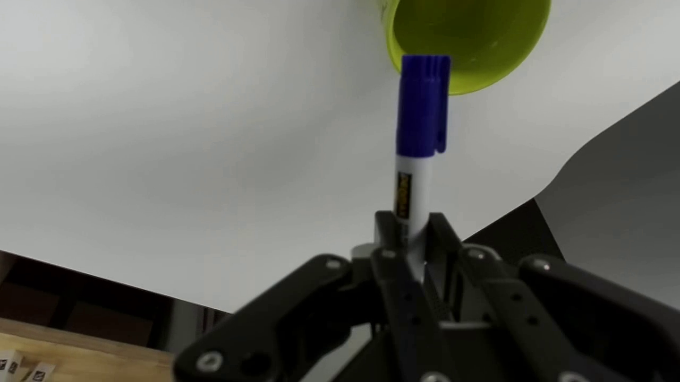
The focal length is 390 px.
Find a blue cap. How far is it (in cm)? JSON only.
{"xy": [426, 69], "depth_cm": 13.9}
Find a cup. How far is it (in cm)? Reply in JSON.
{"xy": [418, 20], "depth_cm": 29.9}
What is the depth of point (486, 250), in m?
0.133
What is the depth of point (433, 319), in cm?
8.9
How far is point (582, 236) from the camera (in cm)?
71.7
